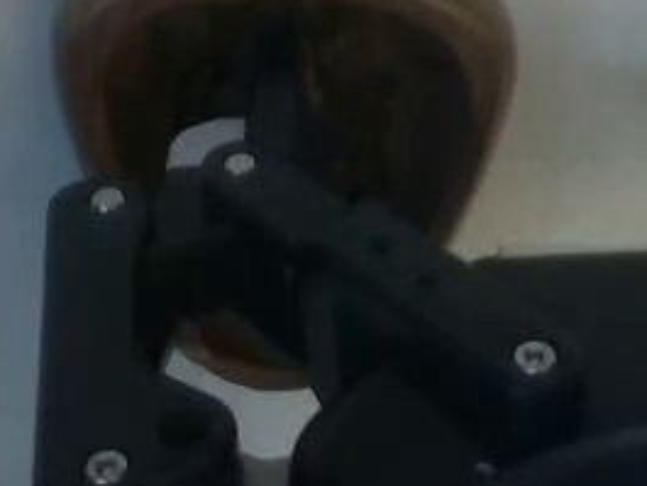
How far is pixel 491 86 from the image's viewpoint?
0.826ft

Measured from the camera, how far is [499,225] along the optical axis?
28.8cm

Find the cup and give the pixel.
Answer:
(291, 18)

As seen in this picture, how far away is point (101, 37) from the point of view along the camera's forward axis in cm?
23.9

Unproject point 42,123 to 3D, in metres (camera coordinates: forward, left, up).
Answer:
(0.274, 0.052, 0.022)

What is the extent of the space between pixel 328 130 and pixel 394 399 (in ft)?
0.418

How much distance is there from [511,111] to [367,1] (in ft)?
0.150

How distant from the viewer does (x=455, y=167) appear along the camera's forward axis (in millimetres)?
264

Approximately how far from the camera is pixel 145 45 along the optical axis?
9.82 inches

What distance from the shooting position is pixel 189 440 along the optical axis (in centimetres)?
15.0

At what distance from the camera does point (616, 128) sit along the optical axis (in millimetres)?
275

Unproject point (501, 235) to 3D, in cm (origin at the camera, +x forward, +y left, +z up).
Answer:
(28.9, -3.5, 0.1)

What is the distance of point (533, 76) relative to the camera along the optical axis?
269mm

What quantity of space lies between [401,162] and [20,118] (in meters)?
0.070

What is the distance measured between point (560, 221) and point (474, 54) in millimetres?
53
